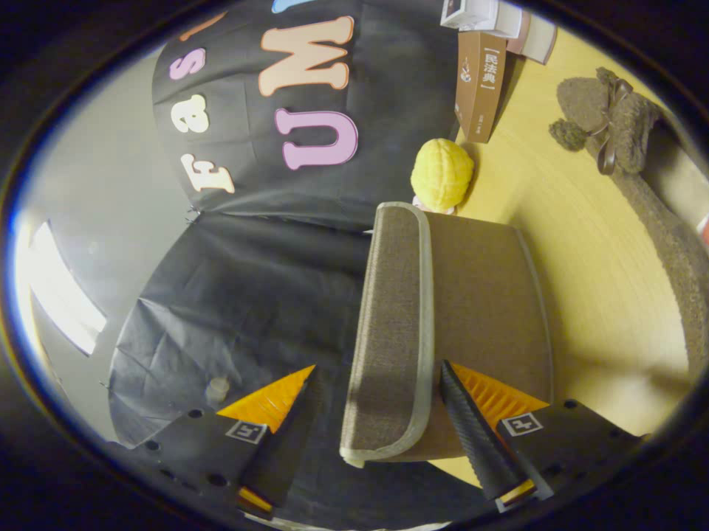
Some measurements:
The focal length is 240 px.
From the lens, the surface at x=336, y=422 is about 57.9 centimeters away.
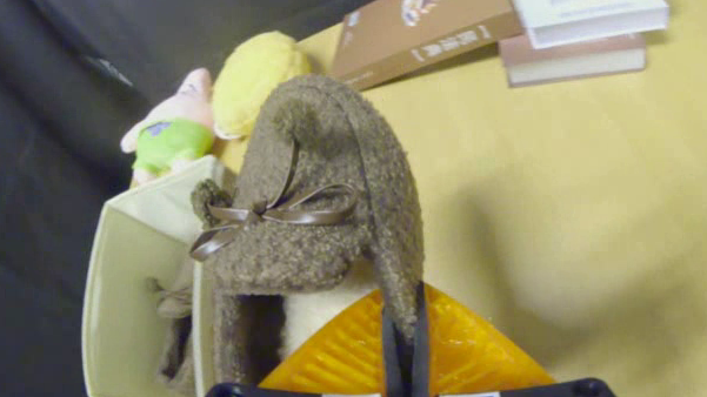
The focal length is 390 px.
From the lens, the open storage box @ x=131, y=294 is about 38.2 centimeters away.
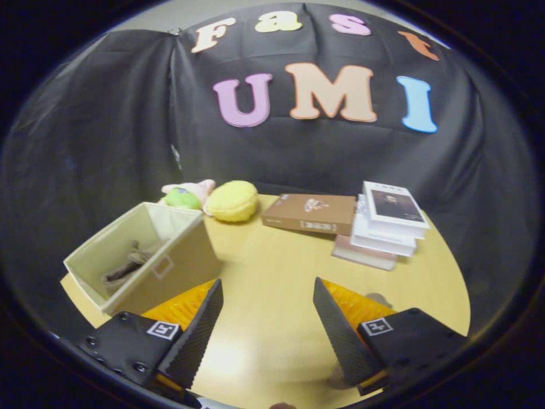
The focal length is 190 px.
From the lens, the table @ x=272, y=284 is about 35.8 centimeters away.
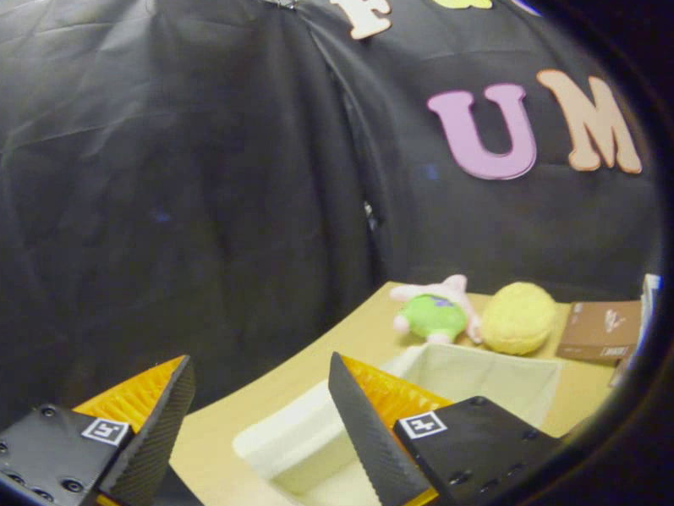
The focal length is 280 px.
From the lens, the surface at x=73, y=325 is about 31.5 centimeters away.
